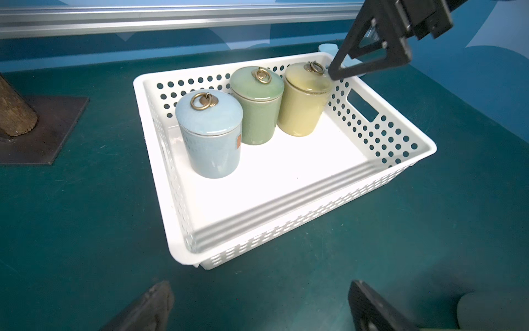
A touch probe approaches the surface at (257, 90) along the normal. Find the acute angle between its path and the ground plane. 71°
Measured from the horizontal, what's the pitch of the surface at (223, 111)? 14°
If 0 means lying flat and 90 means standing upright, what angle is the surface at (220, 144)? 89°
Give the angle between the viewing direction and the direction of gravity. 38°
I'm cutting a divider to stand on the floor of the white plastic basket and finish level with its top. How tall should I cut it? 81 millimeters
